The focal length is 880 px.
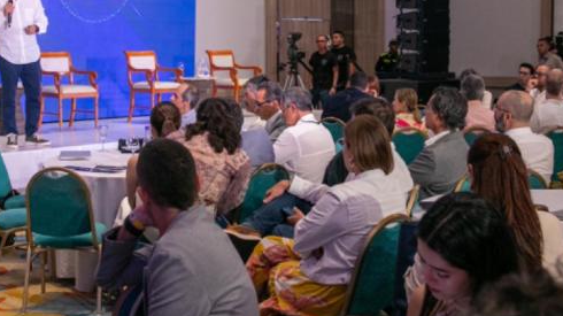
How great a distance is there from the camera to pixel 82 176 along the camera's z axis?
18.0 ft

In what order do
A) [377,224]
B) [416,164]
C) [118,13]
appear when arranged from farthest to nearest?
[118,13], [416,164], [377,224]

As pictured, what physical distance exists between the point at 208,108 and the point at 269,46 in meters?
10.3

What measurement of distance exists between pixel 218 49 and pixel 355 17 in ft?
13.4

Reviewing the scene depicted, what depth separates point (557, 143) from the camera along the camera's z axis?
6.79m

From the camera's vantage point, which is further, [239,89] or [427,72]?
[427,72]

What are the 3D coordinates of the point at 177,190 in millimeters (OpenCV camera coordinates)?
(-290, 89, 2439)

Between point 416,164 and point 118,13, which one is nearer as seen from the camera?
point 416,164

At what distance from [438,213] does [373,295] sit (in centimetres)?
149

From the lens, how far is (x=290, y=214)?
485cm

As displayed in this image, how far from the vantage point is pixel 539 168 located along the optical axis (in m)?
5.65

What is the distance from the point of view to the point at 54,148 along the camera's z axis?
28.2 ft

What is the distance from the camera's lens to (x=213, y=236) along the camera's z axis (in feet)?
7.89

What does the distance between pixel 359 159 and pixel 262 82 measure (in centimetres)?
329

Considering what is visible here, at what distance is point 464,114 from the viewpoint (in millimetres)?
5305

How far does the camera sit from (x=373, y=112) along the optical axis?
17.6 ft

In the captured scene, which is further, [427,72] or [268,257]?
[427,72]

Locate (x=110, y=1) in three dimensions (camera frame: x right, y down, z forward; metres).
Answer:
(-2.29, -2.10, 11.57)

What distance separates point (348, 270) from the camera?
3541mm

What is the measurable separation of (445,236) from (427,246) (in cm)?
6

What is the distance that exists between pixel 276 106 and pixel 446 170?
207cm

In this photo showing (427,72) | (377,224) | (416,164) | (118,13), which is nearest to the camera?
(377,224)

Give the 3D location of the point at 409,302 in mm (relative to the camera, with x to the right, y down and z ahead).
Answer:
(350, 397, 2508)
